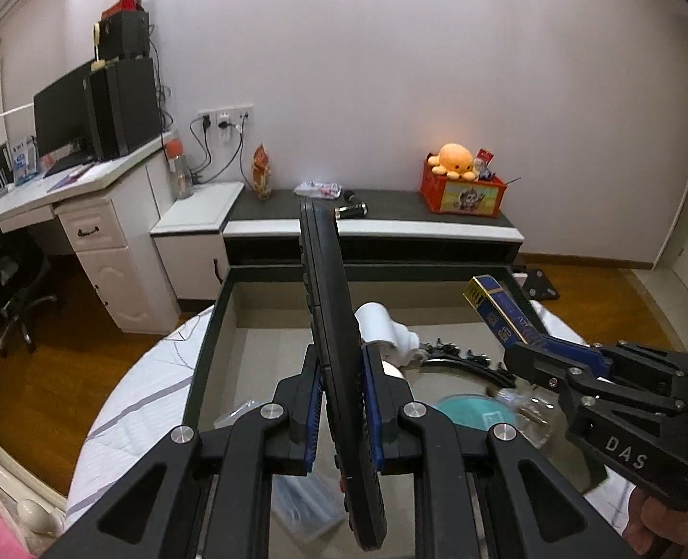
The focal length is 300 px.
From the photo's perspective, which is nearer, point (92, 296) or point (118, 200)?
point (118, 200)

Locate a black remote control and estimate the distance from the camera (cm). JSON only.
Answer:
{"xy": [334, 341], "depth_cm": 10.1}

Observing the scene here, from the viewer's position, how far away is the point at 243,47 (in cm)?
83.6

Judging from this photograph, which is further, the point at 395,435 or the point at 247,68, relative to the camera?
the point at 247,68

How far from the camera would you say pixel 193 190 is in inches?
45.22

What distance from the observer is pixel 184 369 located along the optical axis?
232 mm

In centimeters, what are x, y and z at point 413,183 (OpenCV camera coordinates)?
(32.0, -43.9, 127.5)

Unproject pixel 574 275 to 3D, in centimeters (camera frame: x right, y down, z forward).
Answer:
(154.3, -2.7, 153.5)

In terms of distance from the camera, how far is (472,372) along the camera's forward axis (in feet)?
0.772

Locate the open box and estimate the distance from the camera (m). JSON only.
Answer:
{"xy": [212, 327], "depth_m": 0.206}

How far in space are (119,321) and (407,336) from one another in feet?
4.305

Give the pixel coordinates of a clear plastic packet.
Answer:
[298,499]

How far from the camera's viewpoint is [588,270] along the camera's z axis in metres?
1.594

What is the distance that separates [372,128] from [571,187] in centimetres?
122.2

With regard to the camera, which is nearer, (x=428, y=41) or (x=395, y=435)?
(x=395, y=435)

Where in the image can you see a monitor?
(61, 111)

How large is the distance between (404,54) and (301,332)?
45.85 inches

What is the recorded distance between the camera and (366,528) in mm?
82

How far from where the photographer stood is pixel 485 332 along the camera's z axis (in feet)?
0.908

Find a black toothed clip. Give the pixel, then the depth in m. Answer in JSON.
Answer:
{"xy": [461, 360], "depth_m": 0.238}

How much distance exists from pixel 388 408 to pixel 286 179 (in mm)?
1272

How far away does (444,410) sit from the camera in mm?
178
